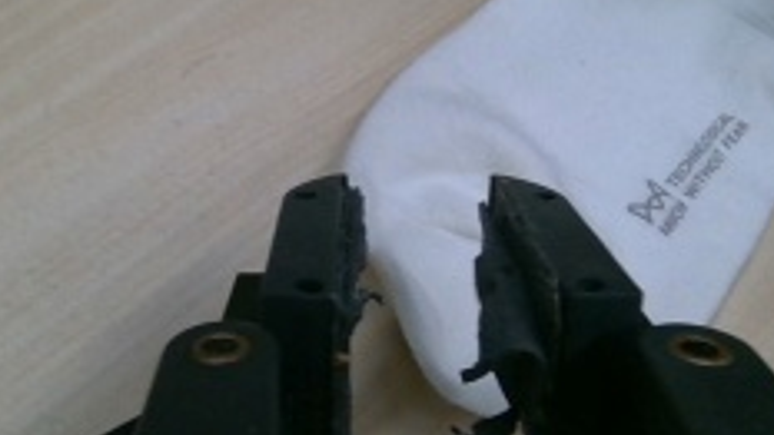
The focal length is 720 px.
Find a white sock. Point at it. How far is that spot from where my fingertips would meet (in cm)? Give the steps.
Where the fingertips would meet: at (424, 244), depth ≈ 11.2 cm
White sock: at (639, 84), depth ≈ 17.1 cm
Forward = object depth − fingertip depth = 17.1 − 11.2 = 5.9 cm
Right of the fingertips ≈ 5.7 cm
Down from the fingertips ≈ -3.4 cm
Straight-line distance = √(forward² + right² + down²) = √(5.9² + 5.7² + (-3.4)²) = 8.9 cm
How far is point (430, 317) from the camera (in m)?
0.113
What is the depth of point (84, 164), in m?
0.136
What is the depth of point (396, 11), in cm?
17.1
